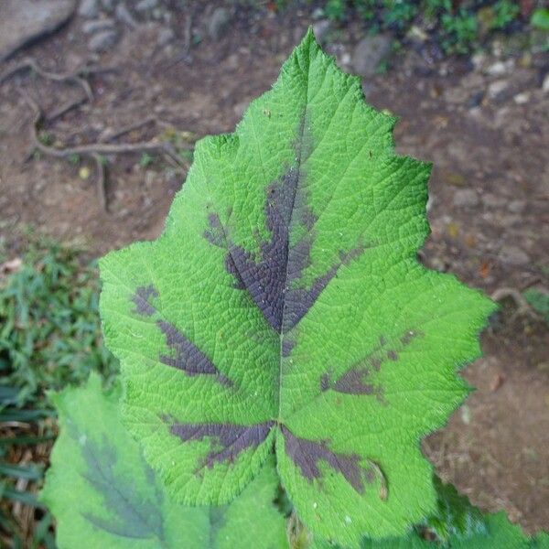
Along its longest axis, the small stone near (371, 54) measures 0.13 m.
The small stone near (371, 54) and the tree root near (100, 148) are 0.77 m apart.
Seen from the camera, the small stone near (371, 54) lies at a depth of 2.64 m.
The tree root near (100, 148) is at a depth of 2.63 m.
